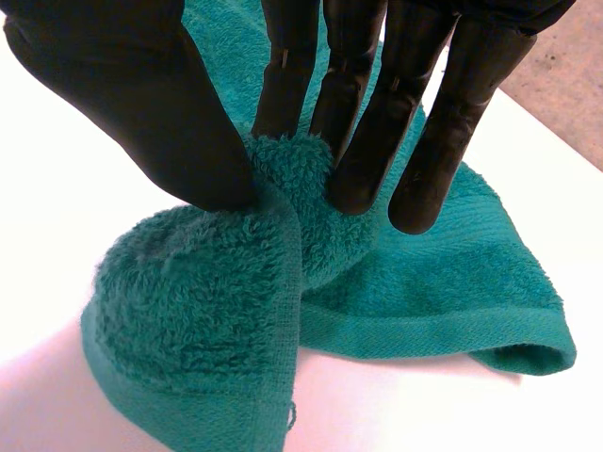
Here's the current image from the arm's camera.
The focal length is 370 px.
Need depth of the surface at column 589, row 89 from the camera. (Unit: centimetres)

56 centimetres

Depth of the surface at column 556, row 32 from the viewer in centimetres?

56 centimetres

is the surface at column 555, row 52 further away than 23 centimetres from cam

yes

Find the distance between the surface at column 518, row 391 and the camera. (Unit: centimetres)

20 centimetres

